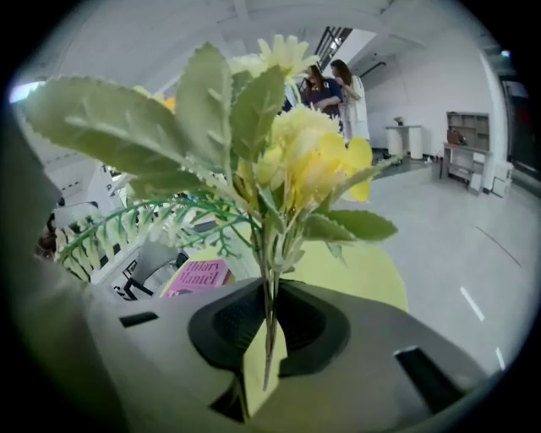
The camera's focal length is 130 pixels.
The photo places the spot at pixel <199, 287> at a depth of 250 mm.
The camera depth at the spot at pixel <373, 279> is 185 mm.
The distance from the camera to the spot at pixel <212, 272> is 286 mm.
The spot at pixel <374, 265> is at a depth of 205 mm.
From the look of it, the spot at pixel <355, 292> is 181 mm from the camera.
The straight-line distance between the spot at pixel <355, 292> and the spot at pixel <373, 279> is 45 mm.
